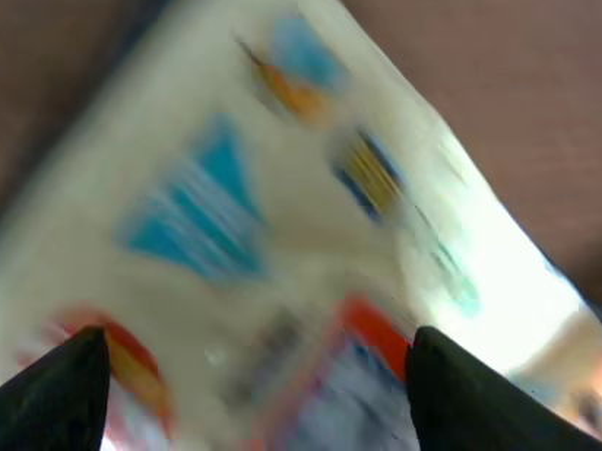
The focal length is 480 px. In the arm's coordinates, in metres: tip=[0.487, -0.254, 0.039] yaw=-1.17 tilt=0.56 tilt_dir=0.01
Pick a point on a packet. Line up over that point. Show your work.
Packet: at (224, 189)
Where the gripper would land: (220, 319)
Offset right in the image ≈ 0.001 m
Offset up in the image ≈ 0.035 m
Image right, in the arm's axes = (cos(yaw), sin(yaw)) = (cos(-1.17), sin(-1.17)) = (0.390, -0.921)
Image up, in the arm's axes = (-sin(yaw), cos(yaw)) = (0.921, 0.390)
Move = offset right × image right + offset up × image up = 0.001 × (0.390, -0.921) + 0.035 × (0.921, 0.390) = (0.033, 0.013) m
Goal = tip + move = (0.487, -0.254) + (0.033, 0.013) = (0.520, -0.241) m
Length of the move = √(0.033² + 0.013²) = 0.035 m
Lined up to begin with (within 0.02 m)? 0.035 ≥ 0.02, so no
